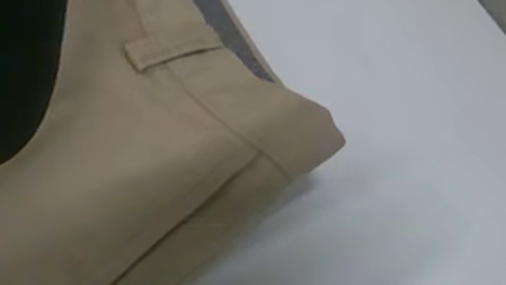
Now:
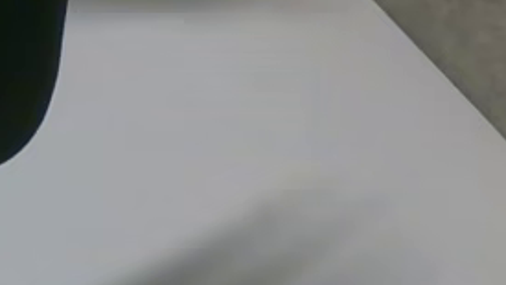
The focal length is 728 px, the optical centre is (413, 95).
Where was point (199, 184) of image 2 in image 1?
hidden
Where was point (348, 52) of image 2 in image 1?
[440, 33]
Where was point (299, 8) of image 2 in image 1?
out of view
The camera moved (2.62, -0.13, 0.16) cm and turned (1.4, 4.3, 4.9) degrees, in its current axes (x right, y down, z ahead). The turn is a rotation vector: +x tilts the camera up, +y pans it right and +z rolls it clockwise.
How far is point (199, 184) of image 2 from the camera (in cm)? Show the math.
Match in image 1: hidden, so can't triangulate
Depth by eye ≈ 37.2 cm
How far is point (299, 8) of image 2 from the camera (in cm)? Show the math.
Match in image 1: out of view, so can't triangulate
Depth by eye ≈ 60.3 cm
